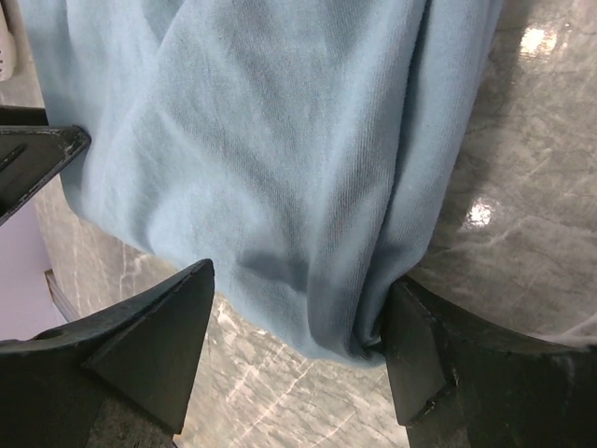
Guess how far the cloth located at 278,137 is from the lens. (in millimeters) Answer in JSON.
Answer:
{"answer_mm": 139}
